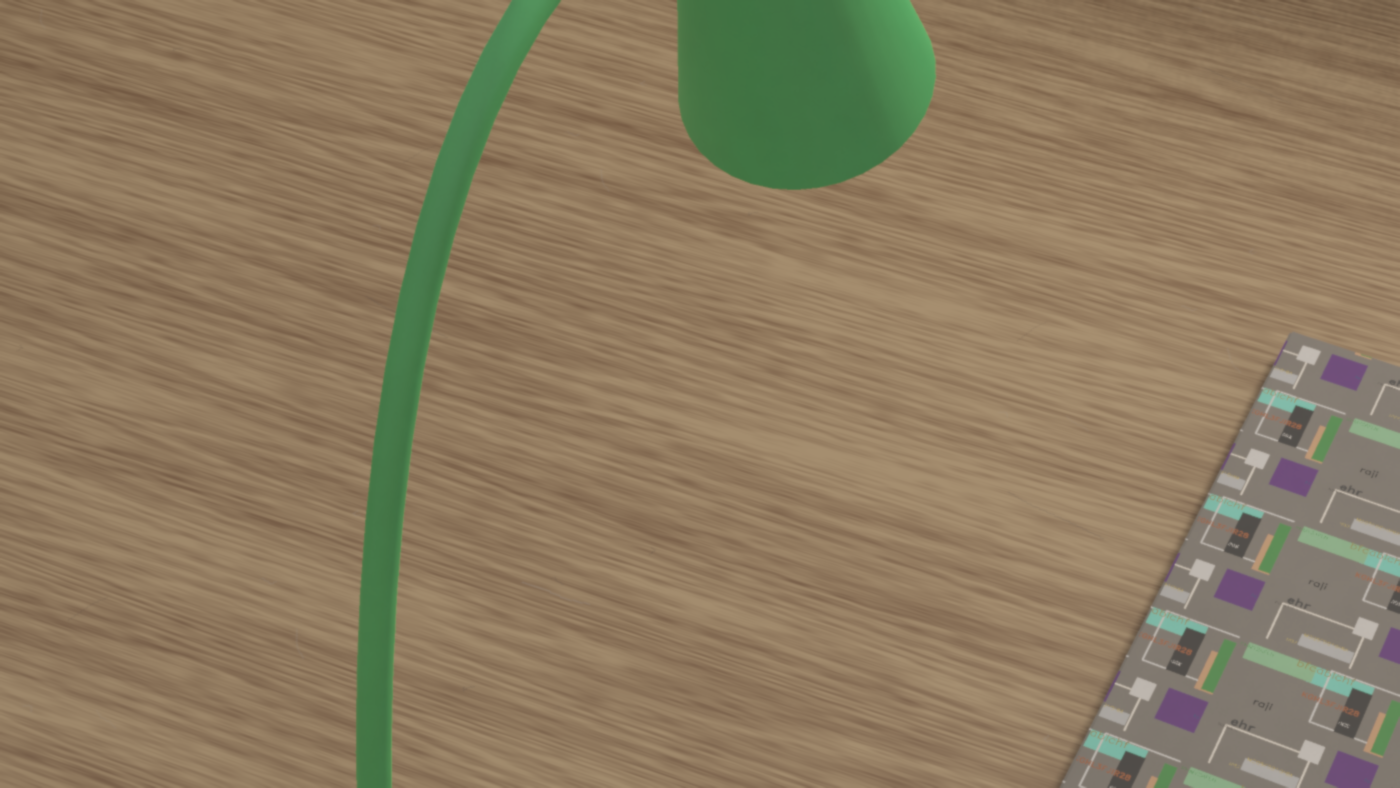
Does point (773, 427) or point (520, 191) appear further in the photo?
point (520, 191)

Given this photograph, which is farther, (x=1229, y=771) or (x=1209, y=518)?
(x=1209, y=518)

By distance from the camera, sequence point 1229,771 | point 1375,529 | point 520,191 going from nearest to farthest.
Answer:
point 1229,771
point 1375,529
point 520,191

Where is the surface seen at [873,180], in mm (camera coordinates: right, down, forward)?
(72, -88, 1237)

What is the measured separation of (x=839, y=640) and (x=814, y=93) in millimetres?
323

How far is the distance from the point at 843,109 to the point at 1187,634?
0.330m

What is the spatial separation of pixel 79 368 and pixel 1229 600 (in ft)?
1.463

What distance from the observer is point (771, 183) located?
32.20 inches

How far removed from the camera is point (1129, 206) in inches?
48.30

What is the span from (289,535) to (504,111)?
9.79 inches

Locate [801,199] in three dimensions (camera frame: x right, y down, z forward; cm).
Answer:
(4.2, -8.0, 122.8)

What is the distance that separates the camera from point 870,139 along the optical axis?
2.655ft

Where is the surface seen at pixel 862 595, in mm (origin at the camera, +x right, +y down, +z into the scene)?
(59, 73, 1080)

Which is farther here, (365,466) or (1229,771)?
(365,466)

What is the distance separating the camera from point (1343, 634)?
105.3 centimetres

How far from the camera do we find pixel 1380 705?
103.1cm

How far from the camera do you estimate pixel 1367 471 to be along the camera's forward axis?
43.61 inches

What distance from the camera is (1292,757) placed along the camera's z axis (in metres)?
1.015

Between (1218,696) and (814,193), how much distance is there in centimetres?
30.2

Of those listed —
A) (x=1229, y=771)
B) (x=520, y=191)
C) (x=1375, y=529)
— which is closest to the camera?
(x=1229, y=771)

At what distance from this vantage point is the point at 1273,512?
1.093 m

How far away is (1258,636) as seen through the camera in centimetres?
105.2

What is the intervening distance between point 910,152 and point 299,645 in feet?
1.155
